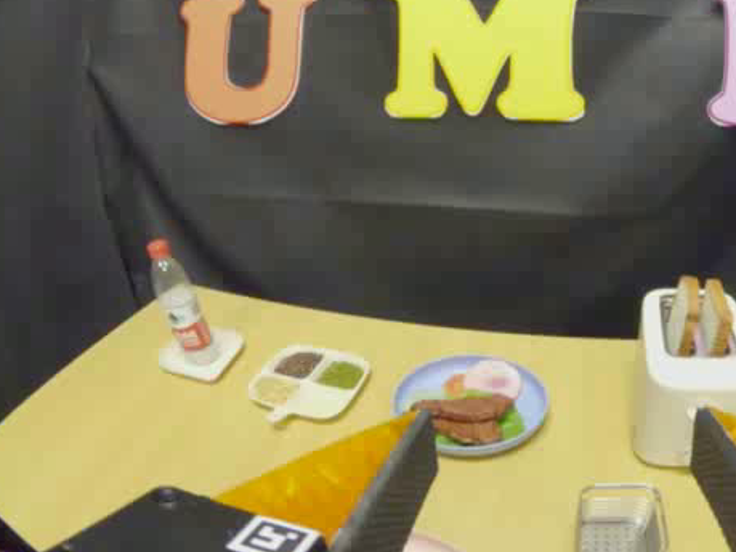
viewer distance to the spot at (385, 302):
103cm.
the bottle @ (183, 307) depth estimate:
75cm.
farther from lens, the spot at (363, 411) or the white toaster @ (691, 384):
The spot at (363, 411).
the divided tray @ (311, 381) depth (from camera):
74cm.
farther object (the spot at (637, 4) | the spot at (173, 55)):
The spot at (173, 55).
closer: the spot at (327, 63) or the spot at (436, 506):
The spot at (436, 506).
